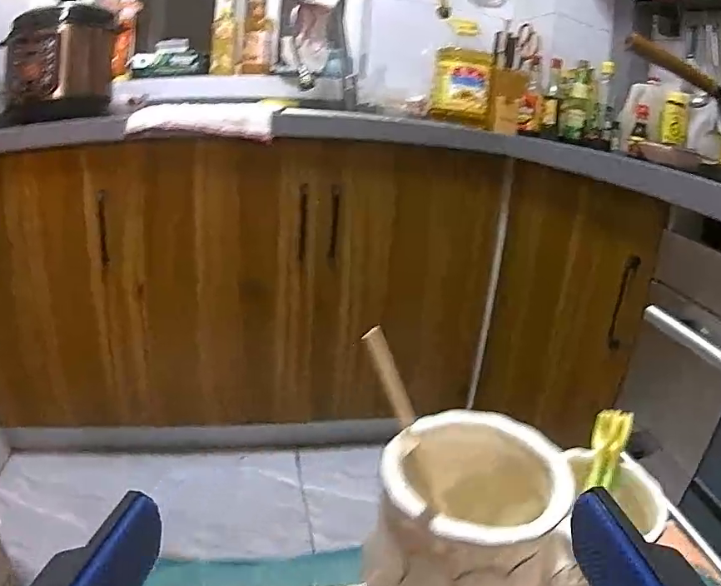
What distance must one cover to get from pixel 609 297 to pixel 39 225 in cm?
105.6

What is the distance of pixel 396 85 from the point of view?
1.40 m

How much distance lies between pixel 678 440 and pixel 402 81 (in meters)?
1.22

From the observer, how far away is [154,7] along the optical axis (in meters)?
1.36

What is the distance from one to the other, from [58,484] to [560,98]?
5.181 feet

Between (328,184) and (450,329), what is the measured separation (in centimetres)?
44.1

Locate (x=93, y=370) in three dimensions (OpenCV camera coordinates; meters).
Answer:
(-0.593, 0.158, 1.020)

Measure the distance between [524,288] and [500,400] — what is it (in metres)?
0.27

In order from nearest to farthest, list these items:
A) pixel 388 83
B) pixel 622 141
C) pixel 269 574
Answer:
pixel 269 574
pixel 622 141
pixel 388 83

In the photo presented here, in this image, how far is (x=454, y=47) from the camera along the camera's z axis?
53.14 inches

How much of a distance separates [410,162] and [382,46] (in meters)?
0.64

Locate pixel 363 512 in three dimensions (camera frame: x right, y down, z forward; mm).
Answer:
(6, 476, 1047)

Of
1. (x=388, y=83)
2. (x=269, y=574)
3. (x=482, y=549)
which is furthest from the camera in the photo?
(x=388, y=83)

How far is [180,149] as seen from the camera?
908mm

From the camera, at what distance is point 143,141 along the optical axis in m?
0.88

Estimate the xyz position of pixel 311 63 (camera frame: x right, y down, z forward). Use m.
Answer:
(-0.124, -0.598, 1.235)

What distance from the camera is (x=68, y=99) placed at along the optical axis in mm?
906

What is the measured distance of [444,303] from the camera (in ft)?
3.76

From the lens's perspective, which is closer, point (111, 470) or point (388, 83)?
point (111, 470)

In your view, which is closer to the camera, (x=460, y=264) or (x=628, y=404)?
(x=628, y=404)

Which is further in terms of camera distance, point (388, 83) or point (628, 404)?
point (388, 83)

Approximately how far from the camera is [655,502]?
234mm

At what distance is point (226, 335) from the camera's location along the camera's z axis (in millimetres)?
1062
